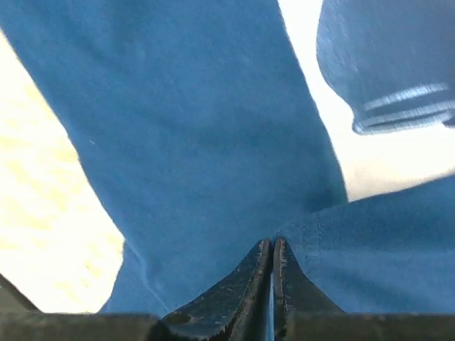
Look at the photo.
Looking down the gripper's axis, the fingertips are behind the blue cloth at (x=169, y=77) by 2.5 inches.
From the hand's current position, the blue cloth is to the left.
